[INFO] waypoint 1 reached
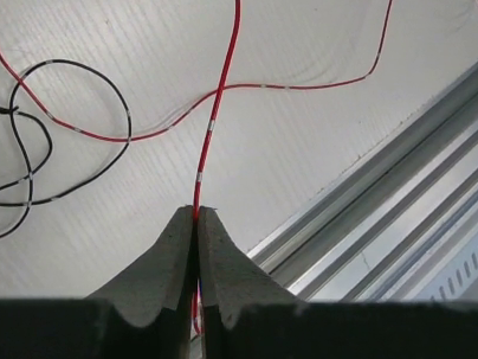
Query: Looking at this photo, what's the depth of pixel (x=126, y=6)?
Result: The distance from the camera to pixel (x=126, y=6) is 22.1 centimetres.
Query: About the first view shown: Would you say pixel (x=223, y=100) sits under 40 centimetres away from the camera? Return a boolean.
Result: True
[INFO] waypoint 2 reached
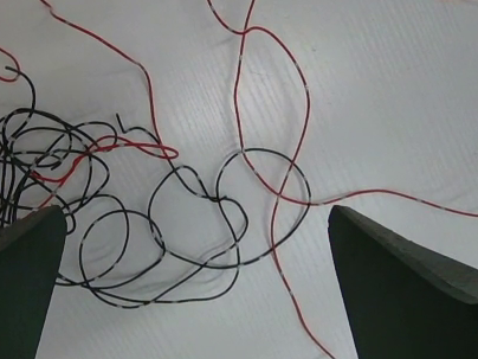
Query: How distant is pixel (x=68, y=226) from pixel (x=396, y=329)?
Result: The 3D distance between pixel (x=396, y=329) and pixel (x=68, y=226) comes to 20.4 centimetres.
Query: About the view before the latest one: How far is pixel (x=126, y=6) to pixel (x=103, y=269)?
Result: The distance of pixel (x=126, y=6) from pixel (x=103, y=269) is about 13.4 centimetres.
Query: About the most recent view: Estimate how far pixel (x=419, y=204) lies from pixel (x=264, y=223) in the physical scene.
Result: The 3D distance between pixel (x=264, y=223) and pixel (x=419, y=204) comes to 10.2 centimetres.
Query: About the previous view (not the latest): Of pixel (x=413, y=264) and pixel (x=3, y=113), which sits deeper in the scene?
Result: Of the pair pixel (x=413, y=264) and pixel (x=3, y=113), the one farther out is pixel (x=413, y=264).
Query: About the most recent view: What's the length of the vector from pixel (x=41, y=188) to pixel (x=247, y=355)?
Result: The vector from pixel (x=41, y=188) to pixel (x=247, y=355) has a length of 16.1 centimetres.
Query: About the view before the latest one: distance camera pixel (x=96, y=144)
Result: Looking through the camera, pixel (x=96, y=144) is about 22.6 centimetres away.
